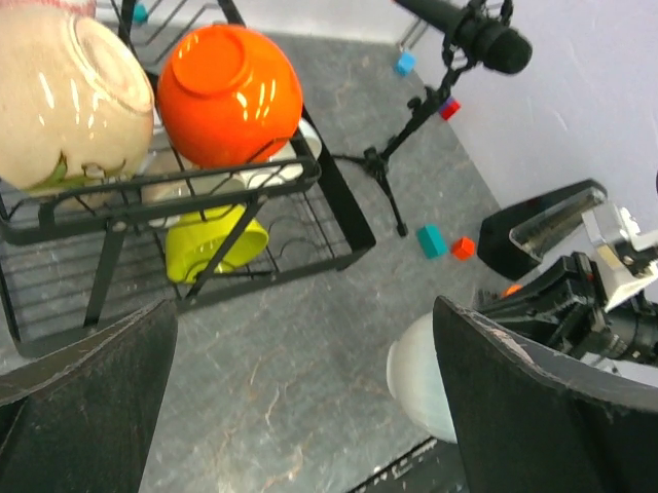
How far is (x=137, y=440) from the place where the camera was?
4.33 inches

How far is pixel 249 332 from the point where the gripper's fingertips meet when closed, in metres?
0.384

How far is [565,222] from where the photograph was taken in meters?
0.709

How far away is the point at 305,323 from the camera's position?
55.7 cm

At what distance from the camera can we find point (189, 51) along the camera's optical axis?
0.949 ft

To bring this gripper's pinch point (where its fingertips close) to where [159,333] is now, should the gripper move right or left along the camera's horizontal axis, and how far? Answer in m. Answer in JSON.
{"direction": "left", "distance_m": 0.040}

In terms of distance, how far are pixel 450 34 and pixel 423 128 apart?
1.173ft

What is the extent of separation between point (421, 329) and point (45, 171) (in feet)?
1.000

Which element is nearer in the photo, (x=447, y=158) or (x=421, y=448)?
(x=421, y=448)

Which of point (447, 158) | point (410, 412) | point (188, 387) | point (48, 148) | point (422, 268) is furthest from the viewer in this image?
point (447, 158)

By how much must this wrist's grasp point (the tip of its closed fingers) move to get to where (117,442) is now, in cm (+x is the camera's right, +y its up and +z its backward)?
(-3.9, -2.6, 5.1)

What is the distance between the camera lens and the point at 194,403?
0.449m

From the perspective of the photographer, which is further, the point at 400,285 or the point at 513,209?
the point at 513,209

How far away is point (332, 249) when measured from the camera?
2.072 ft

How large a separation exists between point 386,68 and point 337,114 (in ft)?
0.747

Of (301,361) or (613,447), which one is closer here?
(613,447)

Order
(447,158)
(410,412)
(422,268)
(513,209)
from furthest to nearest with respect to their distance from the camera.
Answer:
(447,158)
(513,209)
(422,268)
(410,412)

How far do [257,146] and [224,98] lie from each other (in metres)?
0.041

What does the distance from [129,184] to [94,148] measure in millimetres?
26

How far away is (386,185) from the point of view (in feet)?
2.353

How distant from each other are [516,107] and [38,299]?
0.847m

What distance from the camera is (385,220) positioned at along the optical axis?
0.713 metres

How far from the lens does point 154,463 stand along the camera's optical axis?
0.408 m

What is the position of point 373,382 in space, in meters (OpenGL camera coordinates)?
(0.056, -0.173, -0.566)

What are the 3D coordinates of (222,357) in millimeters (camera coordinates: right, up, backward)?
(-118, -123, -485)

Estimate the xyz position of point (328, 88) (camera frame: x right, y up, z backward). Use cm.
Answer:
(-0.2, 28.3, -79.8)

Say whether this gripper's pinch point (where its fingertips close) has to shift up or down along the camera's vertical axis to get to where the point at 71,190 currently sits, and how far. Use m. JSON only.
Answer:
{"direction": "up", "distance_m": 0.047}
